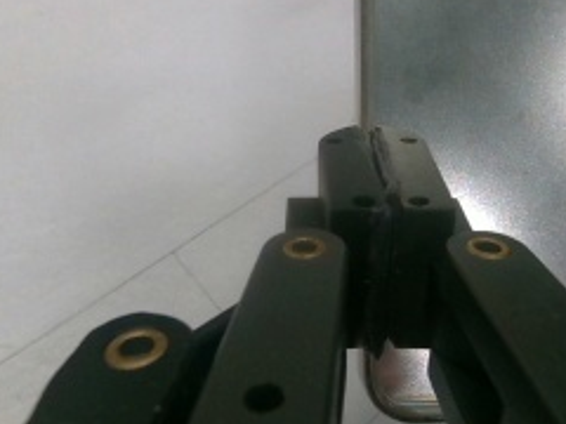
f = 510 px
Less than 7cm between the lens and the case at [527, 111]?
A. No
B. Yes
A. No
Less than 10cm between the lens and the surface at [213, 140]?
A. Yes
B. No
B. No
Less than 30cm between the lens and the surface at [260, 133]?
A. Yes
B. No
A. Yes
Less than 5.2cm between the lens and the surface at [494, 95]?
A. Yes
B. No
B. No
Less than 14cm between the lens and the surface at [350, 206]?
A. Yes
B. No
A. Yes
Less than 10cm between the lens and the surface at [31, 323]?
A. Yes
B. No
B. No
